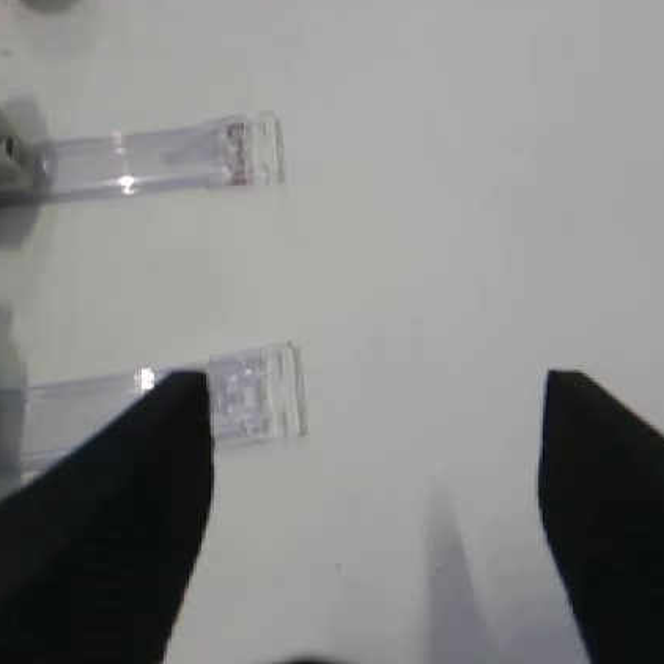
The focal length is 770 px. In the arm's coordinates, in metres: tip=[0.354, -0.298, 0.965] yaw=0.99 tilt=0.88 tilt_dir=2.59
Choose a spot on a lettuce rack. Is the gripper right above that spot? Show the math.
Lettuce rack: pixel (106, 400)
Where the gripper would land: (386, 574)
Offset right in the image ≈ -0.115 m
Offset up in the image ≈ 0.067 m
Image right, in the arm's axes = (cos(yaw), sin(yaw)) = (cos(0.99), sin(0.99)) = (0.549, 0.836)
Image up, in the arm's axes = (-sin(yaw), cos(yaw)) = (-0.836, 0.549)
Move = offset right · image right + offset up · image up = -0.115 · (0.549, 0.836) + 0.067 · (-0.836, 0.549) = (-0.119, -0.059) m
New position = tip + move = (0.354, -0.298) + (-0.119, -0.059) = (0.235, -0.357) m
Distance to move = √((-0.119)² + (-0.059)²) = 0.133 m
Lined up (within 0.02 m)? 0.133 ≥ 0.02, so no
